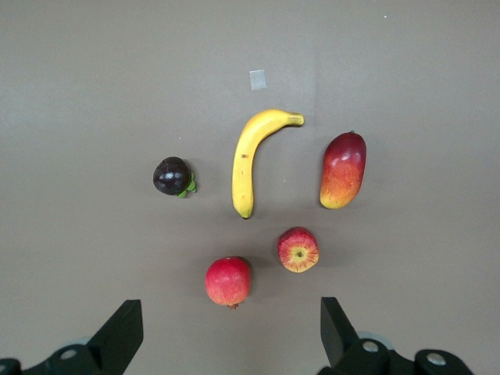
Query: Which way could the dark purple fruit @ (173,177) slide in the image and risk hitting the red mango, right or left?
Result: right
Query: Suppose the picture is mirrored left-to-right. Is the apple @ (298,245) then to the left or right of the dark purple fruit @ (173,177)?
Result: left
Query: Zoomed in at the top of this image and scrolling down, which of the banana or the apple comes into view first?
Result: the banana
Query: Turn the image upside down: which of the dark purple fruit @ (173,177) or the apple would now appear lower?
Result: the dark purple fruit
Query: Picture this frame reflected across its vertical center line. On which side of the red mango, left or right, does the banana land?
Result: right
